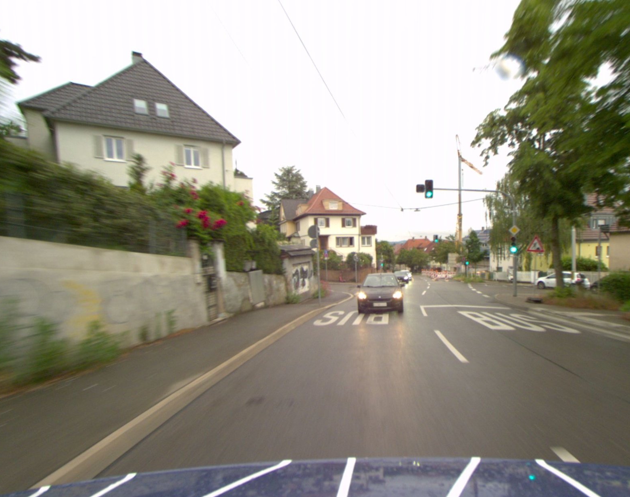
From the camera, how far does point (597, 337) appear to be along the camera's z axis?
27.5 ft

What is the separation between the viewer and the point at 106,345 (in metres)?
6.47

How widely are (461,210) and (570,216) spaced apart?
51.9 m

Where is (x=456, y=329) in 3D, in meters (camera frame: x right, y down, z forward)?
(3.81, 2.15, 9.26)

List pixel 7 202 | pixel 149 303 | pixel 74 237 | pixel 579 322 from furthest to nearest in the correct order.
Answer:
1. pixel 579 322
2. pixel 149 303
3. pixel 74 237
4. pixel 7 202

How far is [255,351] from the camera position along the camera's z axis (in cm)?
724

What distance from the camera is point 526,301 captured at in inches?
628

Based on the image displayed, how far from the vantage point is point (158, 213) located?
9.83 meters

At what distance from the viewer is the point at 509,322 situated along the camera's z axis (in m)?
10.2

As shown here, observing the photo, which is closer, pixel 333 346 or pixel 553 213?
pixel 333 346

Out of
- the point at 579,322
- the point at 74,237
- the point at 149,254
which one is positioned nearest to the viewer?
the point at 74,237

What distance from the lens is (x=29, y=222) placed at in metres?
5.71

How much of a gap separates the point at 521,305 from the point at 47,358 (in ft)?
49.6

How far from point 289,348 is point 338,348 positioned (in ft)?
3.70

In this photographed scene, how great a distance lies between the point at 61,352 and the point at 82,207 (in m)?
2.43

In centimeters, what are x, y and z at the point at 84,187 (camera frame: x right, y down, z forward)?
(-380, -100, 670)

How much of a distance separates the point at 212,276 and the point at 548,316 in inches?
429

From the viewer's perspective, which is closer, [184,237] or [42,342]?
[42,342]

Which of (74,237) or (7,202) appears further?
(74,237)

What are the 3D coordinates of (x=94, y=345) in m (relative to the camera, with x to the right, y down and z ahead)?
(-3.54, 1.61, 6.32)

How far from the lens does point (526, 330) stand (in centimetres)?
902

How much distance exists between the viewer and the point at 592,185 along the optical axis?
513 inches

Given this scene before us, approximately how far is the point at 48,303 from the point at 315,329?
6347 millimetres
